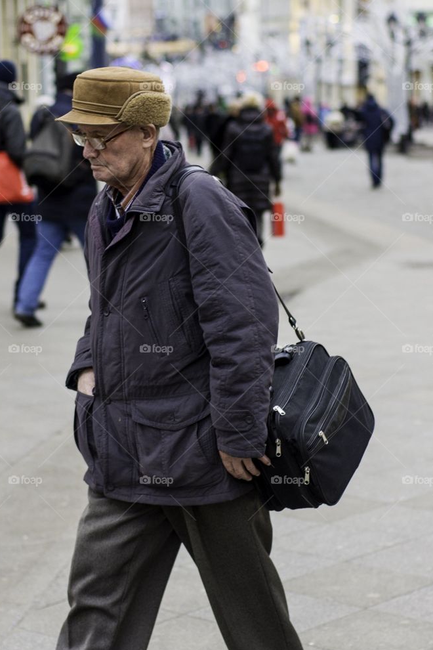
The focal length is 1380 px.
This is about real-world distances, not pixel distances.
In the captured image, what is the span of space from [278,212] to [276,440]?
372 inches

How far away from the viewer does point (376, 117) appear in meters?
26.4

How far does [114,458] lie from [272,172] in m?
10.4

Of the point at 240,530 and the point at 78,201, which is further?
the point at 78,201

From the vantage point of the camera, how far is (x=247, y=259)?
311 centimetres

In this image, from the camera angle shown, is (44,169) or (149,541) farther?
(44,169)

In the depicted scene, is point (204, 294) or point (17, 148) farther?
point (17, 148)

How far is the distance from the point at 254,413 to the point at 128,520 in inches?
15.7

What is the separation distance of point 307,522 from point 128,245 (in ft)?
8.00

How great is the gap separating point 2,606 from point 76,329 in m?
5.37

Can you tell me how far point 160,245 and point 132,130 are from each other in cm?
27

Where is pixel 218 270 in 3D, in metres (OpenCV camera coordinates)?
(0.00, -0.12, 3.05)

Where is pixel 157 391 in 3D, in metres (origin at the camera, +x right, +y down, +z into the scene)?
(-0.14, 0.15, 3.15)

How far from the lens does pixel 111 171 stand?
316 cm

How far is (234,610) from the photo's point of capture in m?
3.32

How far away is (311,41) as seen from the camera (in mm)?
78879

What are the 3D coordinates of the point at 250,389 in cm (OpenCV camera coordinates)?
(7, 14, 306)

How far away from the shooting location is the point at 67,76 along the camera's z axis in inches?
381

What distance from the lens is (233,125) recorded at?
537 inches

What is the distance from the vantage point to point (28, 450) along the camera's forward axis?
648 centimetres

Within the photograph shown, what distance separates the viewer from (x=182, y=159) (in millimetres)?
3236
